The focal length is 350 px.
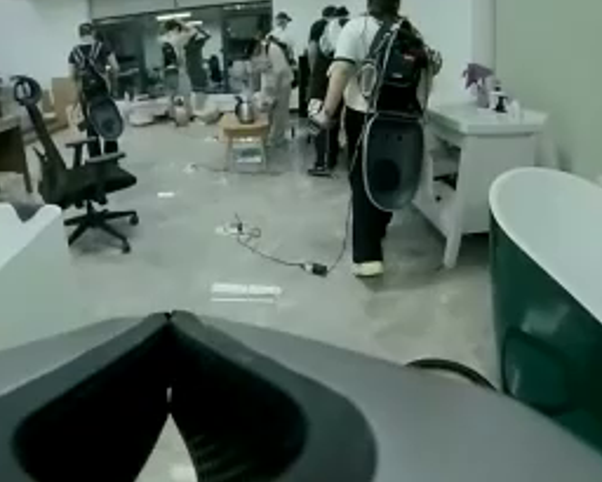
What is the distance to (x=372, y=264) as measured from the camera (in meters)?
1.953

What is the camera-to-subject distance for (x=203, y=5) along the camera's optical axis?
12.772 feet

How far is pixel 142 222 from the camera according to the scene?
238.5cm

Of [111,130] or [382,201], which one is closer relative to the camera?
[382,201]

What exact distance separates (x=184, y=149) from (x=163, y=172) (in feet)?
2.726

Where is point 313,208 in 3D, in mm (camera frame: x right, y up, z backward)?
(100, 240, -2738)

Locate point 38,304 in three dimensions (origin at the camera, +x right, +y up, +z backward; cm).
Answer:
(-94.4, -29.8, -112.4)

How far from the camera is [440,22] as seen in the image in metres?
2.497

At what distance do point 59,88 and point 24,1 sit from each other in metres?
1.456

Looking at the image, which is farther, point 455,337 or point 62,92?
point 62,92

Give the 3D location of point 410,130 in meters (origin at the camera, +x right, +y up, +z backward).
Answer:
(0.537, 0.496, -1.699)

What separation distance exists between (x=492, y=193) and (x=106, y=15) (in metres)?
4.864

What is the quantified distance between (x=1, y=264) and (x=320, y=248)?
5.647ft

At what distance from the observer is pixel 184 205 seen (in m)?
2.661

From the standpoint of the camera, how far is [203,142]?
4.350m

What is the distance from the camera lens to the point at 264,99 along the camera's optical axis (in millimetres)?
3505

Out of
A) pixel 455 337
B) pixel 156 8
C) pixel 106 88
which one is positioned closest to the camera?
pixel 455 337

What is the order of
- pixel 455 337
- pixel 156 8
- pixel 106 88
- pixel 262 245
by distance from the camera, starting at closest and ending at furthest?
pixel 455 337 < pixel 262 245 < pixel 106 88 < pixel 156 8

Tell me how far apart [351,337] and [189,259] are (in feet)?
3.265

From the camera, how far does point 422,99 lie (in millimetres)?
1723

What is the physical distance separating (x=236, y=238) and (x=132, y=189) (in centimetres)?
128.5

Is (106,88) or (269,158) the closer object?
(106,88)

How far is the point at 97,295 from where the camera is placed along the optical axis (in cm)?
166.2
